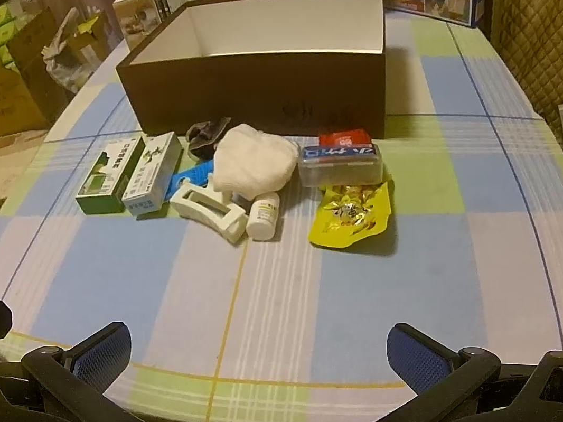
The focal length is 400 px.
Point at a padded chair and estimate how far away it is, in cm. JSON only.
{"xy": [556, 25], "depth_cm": 61.9}
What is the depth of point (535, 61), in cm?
69.5
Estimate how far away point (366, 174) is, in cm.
38.3
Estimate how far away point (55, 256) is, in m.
0.433
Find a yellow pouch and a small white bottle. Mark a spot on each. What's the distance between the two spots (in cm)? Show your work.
Yellow pouch: pixel (353, 213), depth ≈ 37.2 cm
Small white bottle: pixel (264, 216), depth ≈ 37.7 cm
Offset in the image plane ≈ 8.5 cm
Depth offset = 37.7 − 37.2 = 0.5 cm
Total distance = √(offset in the image plane² + depth offset²) = √(8.5² + 0.5²) = 8.5 cm
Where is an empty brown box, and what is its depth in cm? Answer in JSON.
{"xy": [260, 99], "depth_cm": 46.0}
